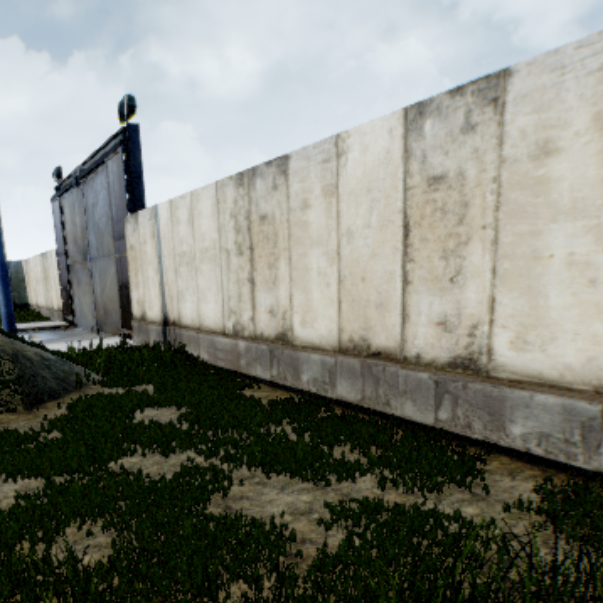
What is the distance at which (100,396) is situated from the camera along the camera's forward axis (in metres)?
8.77

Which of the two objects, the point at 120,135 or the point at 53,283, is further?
the point at 53,283

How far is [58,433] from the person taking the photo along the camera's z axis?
273 inches

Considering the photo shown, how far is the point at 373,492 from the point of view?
491 cm

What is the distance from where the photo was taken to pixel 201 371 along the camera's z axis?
11.1 m

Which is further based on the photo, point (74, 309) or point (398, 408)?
point (74, 309)

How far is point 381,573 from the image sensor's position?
135 inches

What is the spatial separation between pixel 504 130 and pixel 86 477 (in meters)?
5.42

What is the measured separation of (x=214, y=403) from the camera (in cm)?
816

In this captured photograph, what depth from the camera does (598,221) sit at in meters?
5.07

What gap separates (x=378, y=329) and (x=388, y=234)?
119 cm

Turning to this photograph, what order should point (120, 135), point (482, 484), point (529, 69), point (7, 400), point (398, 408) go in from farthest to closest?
point (120, 135) > point (7, 400) > point (398, 408) > point (529, 69) > point (482, 484)

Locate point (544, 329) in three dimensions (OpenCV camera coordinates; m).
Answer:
(2.27, 0.30, 5.44)

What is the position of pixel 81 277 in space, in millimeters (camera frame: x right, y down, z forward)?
(-9028, -1000, 21680)

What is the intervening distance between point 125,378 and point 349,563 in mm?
7651

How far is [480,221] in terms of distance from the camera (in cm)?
601

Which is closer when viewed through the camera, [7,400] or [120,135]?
[7,400]

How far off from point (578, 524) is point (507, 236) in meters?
2.83

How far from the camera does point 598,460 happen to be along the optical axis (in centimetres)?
498

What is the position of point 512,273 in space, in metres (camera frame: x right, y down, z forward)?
(2.04, -0.23, 5.71)

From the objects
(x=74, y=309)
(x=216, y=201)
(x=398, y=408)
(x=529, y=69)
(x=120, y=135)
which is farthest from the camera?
(x=74, y=309)

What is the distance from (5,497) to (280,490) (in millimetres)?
2715

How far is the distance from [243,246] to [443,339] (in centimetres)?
479
